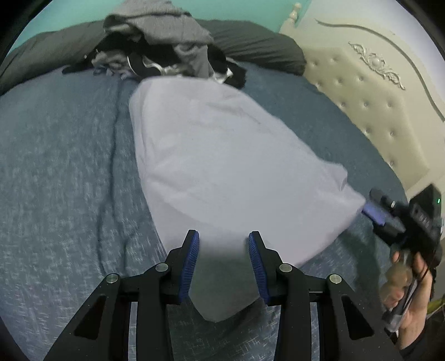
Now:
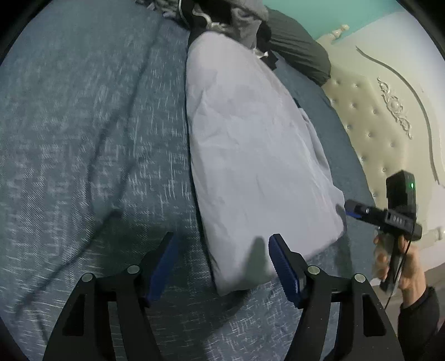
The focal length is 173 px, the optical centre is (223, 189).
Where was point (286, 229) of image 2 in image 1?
hidden
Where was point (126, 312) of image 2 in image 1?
on the gripper
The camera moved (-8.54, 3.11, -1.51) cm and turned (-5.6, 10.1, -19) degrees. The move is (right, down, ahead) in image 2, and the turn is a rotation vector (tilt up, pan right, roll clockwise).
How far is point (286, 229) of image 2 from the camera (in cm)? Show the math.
Match in image 1: hidden, so can't triangulate
Estimated depth ≈ 18.4 cm
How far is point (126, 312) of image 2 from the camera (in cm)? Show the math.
Match in image 1: it moves with the camera, so can't triangulate
Estimated depth ≈ 4.6 cm
